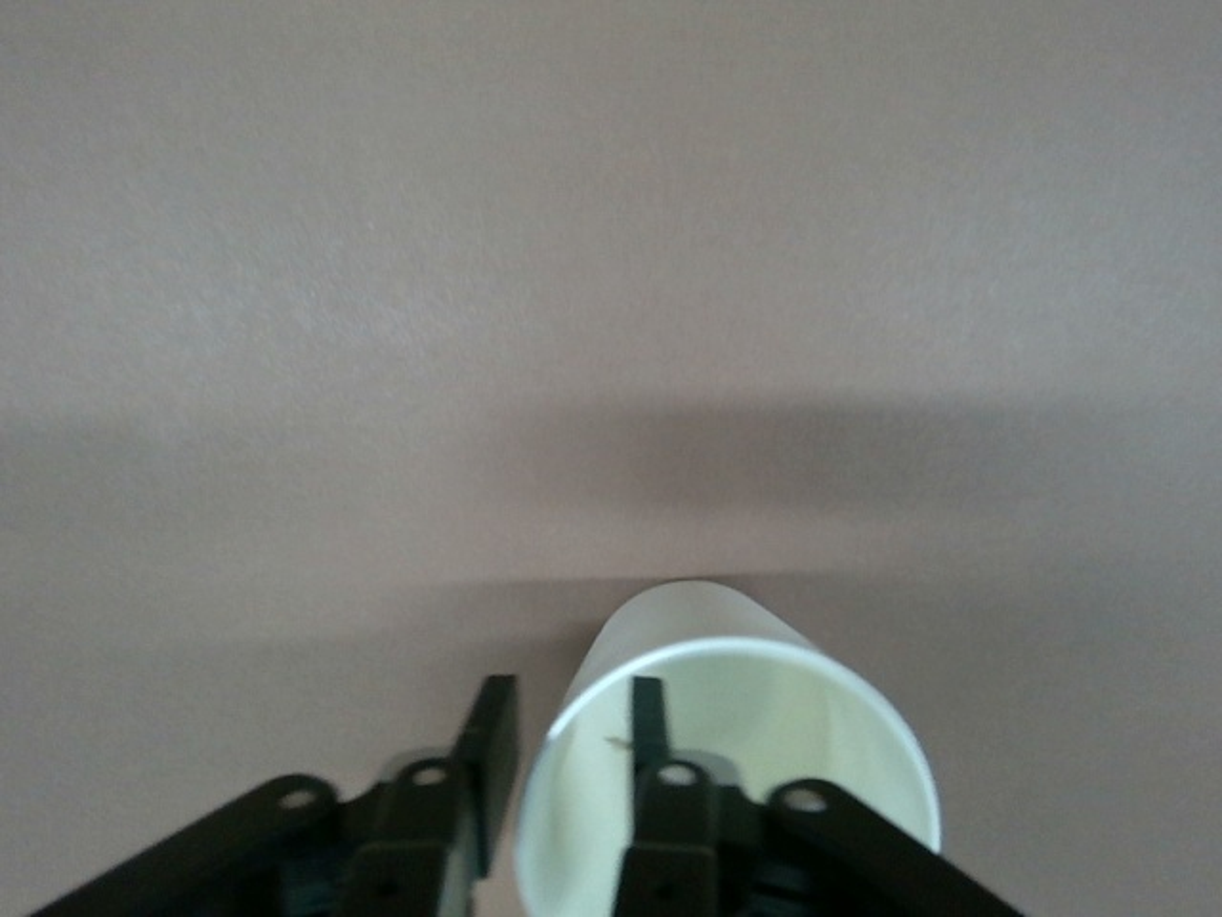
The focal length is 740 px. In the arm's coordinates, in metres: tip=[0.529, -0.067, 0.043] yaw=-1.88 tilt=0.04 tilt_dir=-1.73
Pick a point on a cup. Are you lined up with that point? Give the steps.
Cup: at (757, 702)
Where the gripper would land: (570, 746)
Gap right in the picture ≈ 0.053 m
Gap up in the picture ≈ -0.010 m (measured in the arm's xy plane; from this camera angle, the point appears above the landing spot)
Picture right, in the arm's axes = (cos(yaw), sin(yaw)) = (cos(-1.88), sin(-1.88)) = (-0.304, -0.953)
Picture up, in the arm's axes = (-sin(yaw), cos(yaw)) = (0.953, -0.304)
Move = gap right × picture right + gap up × picture up = 0.053 × (-0.304, -0.953) + (-0.010) × (0.953, -0.304) = (-0.026, -0.047) m
Target = tip + move = (0.529, -0.067) + (-0.026, -0.047) = (0.503, -0.114) m
Distance to move = √((-0.026)² + (-0.047)²) = 0.054 m
Lined up (within 0.02 m)? 0.054 ≥ 0.02, so no
